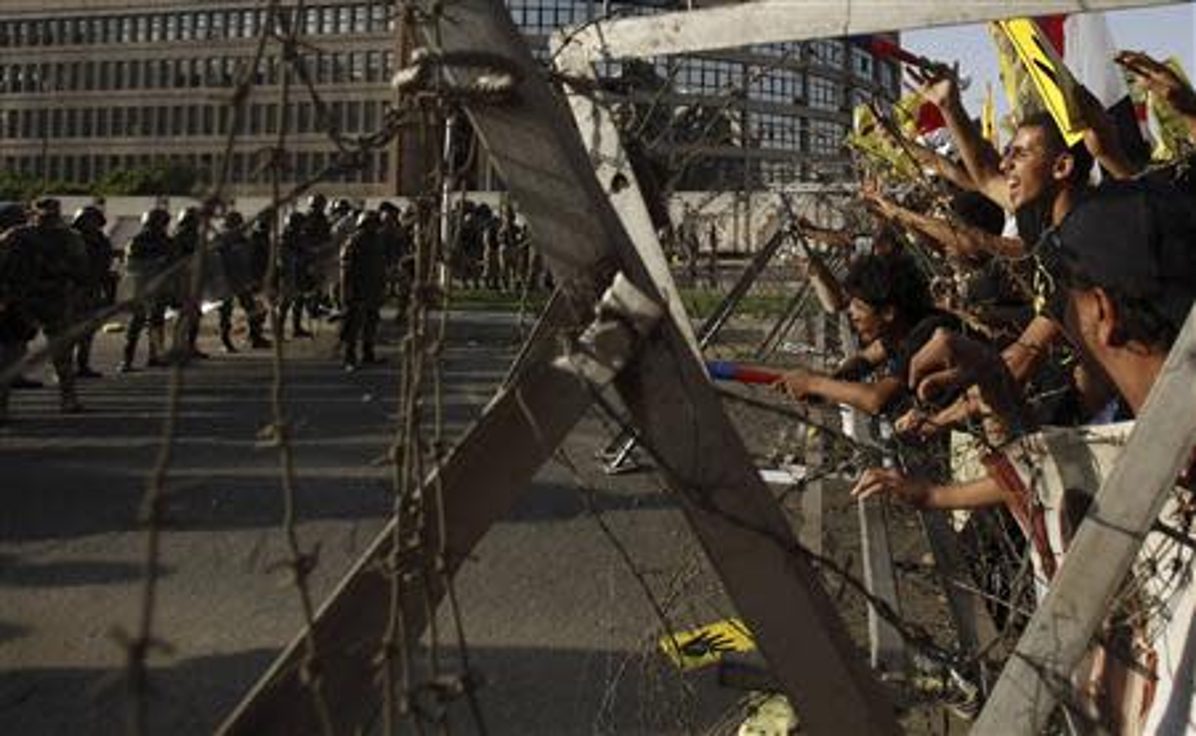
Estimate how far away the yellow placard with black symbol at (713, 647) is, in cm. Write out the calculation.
Edges: (665, 655), (750, 632)
Actual size ≈ 29.7 cm
Size in pixels = √((750 - 665)² + (655 - 632)²) = 88 px
Focal length ≈ 1300 px
Depth = focal length × actual size / size in pixels = 1300 × 29.7 / 88 = 438.8 cm
